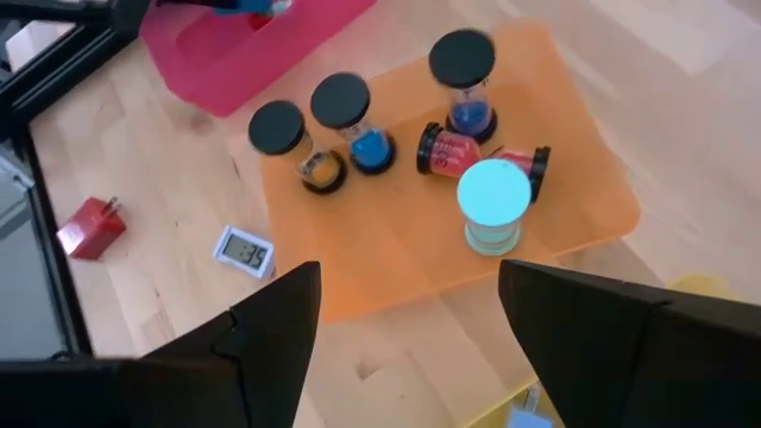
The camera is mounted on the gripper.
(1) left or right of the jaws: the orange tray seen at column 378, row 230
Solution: Left.
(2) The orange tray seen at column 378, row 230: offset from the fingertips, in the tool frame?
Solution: Left by 1.1 cm, then down by 8.5 cm, then forward by 23.1 cm.
